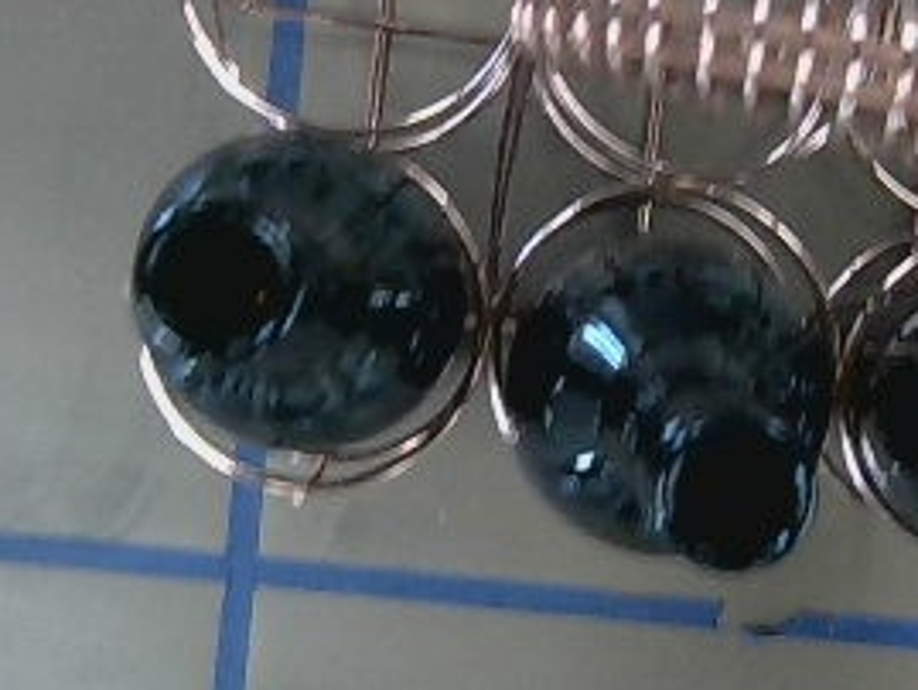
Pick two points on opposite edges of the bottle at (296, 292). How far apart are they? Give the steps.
Real size ≈ 6.8 cm
Endpoints: (198, 411), (401, 167)
Apparent size = √((401 - 198)² + (411 - 167)²) = 317 px
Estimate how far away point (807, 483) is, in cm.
25.2
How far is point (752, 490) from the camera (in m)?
0.247
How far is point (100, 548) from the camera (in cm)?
49.8
